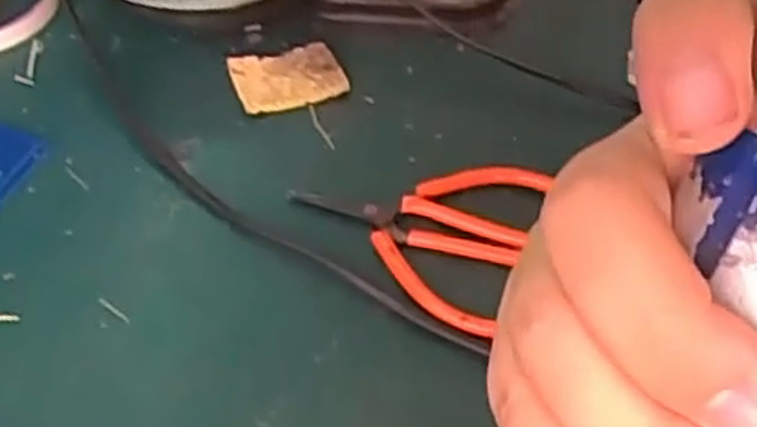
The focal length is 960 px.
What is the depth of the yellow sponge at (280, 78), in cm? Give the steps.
Edges: (234, 89), (344, 69)
Physical size ≈ 5.1 cm
Size in pixels = √((344 - 234)² + (89 - 69)²) = 112 px
Distance from the camera = focal length · physical size / size in pixels = 960 · 5.1 / 112 = 43.7 cm
